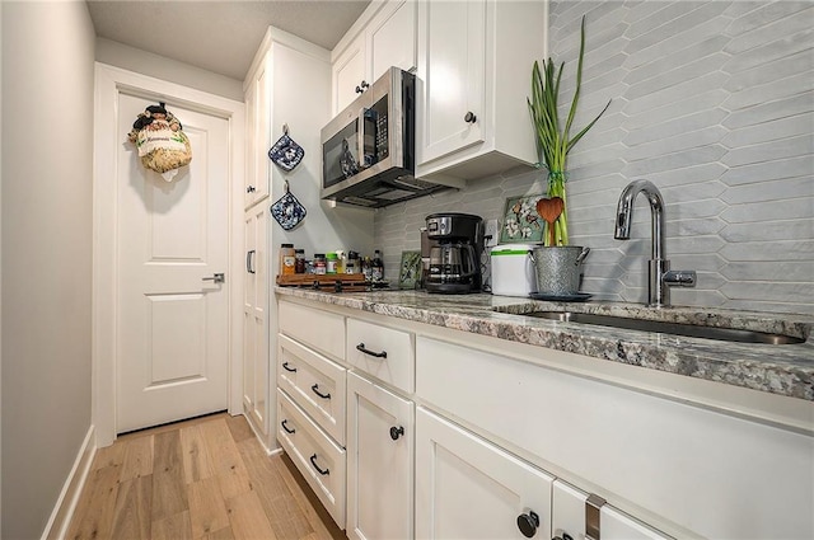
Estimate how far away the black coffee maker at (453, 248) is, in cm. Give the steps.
Edges: (453, 212), (453, 293)
Physical size ≈ 31.4 cm
Size in pixels = 293 - 212 = 81 px
Focal length ≈ 340 px
Depth = focal length * physical size / size in pixels = 340 * 31.4 / 81 = 131.8 cm
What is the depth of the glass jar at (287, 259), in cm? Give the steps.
Edges: (287, 243), (287, 275)
Physical size ≈ 17.7 cm
Size in pixels = 275 - 243 = 32 px
Depth = focal length * physical size / size in pixels = 340 * 17.7 / 32 = 188.1 cm
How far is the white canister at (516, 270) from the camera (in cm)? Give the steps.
Edges: (513, 243), (513, 296)
Physical size ≈ 18.7 cm
Size in pixels = 296 - 243 = 53 px
Depth = focal length * physical size / size in pixels = 340 * 18.7 / 53 = 120.0 cm
